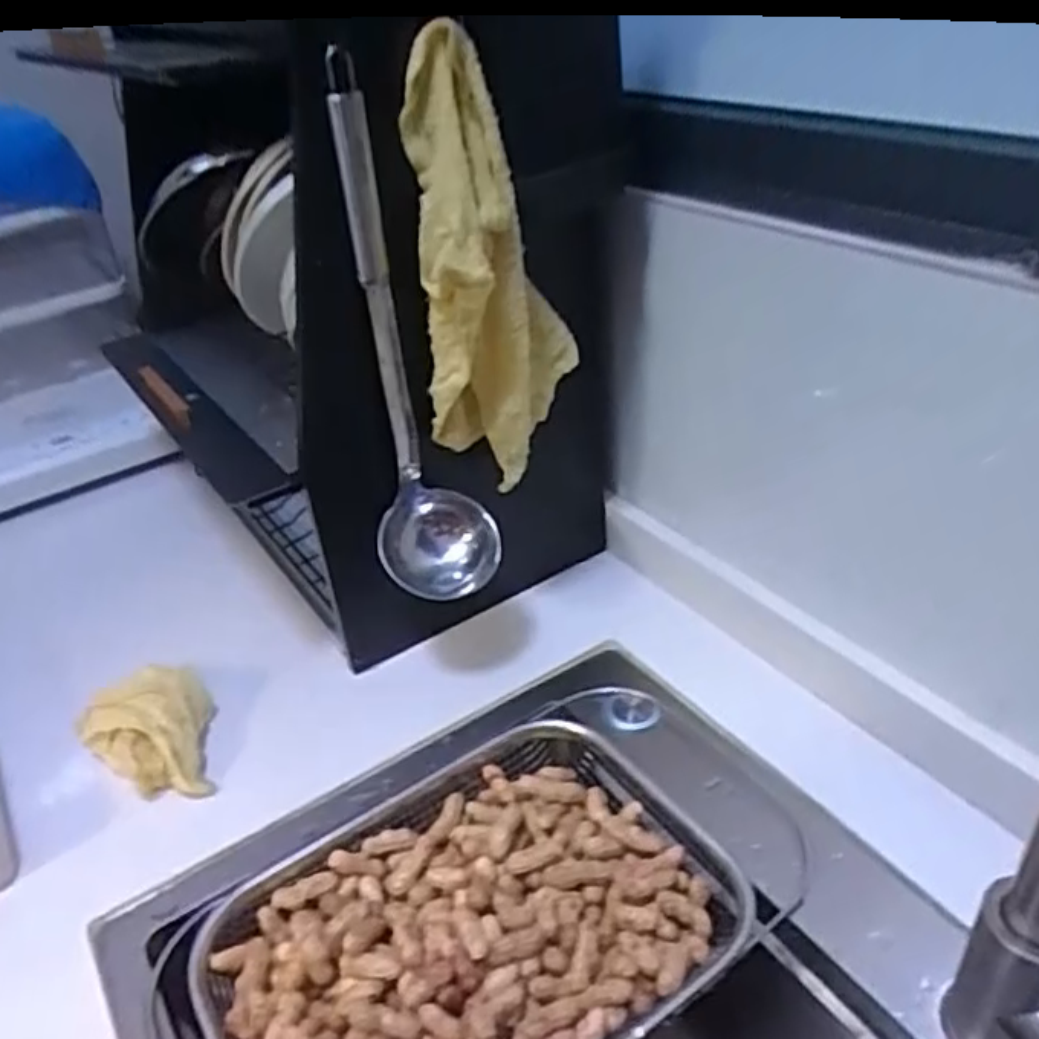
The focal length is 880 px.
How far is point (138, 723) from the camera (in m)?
0.59
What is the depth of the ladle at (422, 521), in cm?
58.0
